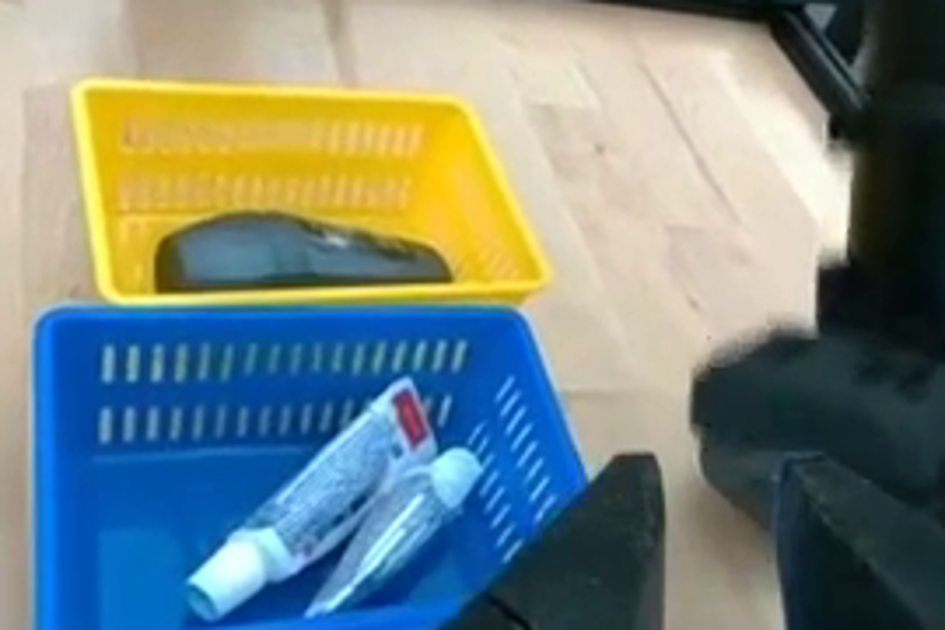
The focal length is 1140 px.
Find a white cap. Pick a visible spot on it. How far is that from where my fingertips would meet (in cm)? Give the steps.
Where the fingertips would meet: at (713, 496), depth ≈ 10.9 cm
White cap: at (229, 579), depth ≈ 32.2 cm
Forward = object depth - fingertip depth = 32.2 - 10.9 = 21.3 cm
Right of the fingertips ≈ -11.7 cm
Down from the fingertips ≈ 6.0 cm
Straight-line distance = √(forward² + right² + down²) = √(21.3² + (-11.7)² + 6.0²) = 25.0 cm
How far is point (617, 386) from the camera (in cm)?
46.5
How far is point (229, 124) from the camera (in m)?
0.434
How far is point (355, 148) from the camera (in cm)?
46.3
